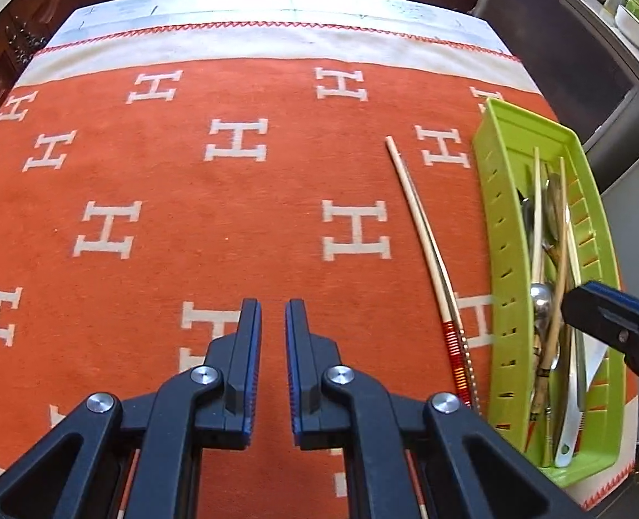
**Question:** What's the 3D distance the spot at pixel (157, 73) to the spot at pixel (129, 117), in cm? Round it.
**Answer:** 6 centimeters.

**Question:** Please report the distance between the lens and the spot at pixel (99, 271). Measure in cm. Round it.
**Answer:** 20 centimeters.

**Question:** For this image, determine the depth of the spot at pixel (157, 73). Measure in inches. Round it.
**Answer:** 11 inches.

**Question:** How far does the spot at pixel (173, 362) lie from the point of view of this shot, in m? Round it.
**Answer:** 0.18 meters.

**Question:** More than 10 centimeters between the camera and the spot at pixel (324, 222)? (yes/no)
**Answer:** Yes.

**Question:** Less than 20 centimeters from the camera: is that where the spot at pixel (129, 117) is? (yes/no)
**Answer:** No.

